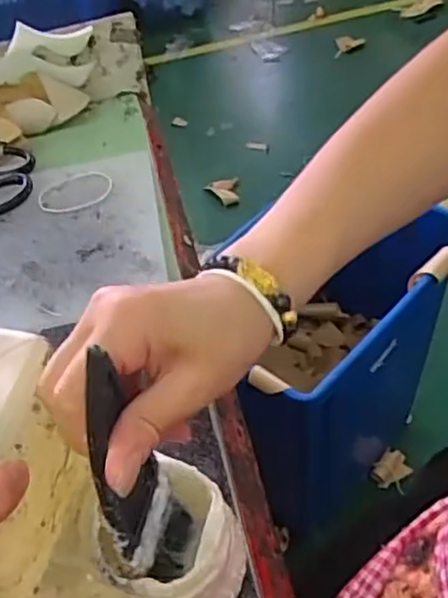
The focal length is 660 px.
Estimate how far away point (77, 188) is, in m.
0.585
